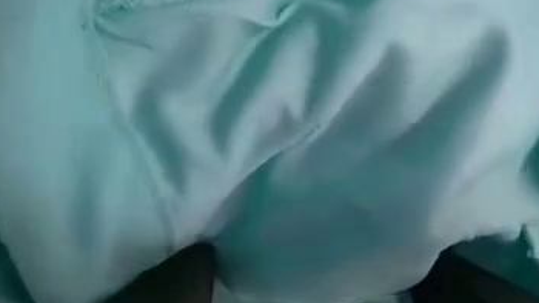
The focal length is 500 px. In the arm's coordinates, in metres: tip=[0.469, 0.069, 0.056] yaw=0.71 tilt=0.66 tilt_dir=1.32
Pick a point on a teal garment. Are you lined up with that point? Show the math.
Teal garment: at (302, 133)
Where the gripper would land, going straight down: (307, 265)
Error right in the image: about -0.011 m
Error up in the image: about 0.027 m
Image right, in the arm's axes = (cos(yaw), sin(yaw)) = (cos(0.71), sin(0.71)) = (0.758, 0.652)
Image up, in the arm's axes = (-sin(yaw), cos(yaw)) = (-0.652, 0.758)
Move = error right * image right + error up * image up = -0.011 * (0.758, 0.652) + 0.027 * (-0.652, 0.758) = (-0.026, 0.013) m
New position = tip + move = (0.469, 0.069) + (-0.026, 0.013) = (0.443, 0.082) m
Length of the move = sqrt((-0.026)^2 + 0.013^2) = 0.029 m
Lined up (within 0.02 m)? 0.029 >= 0.02, so no
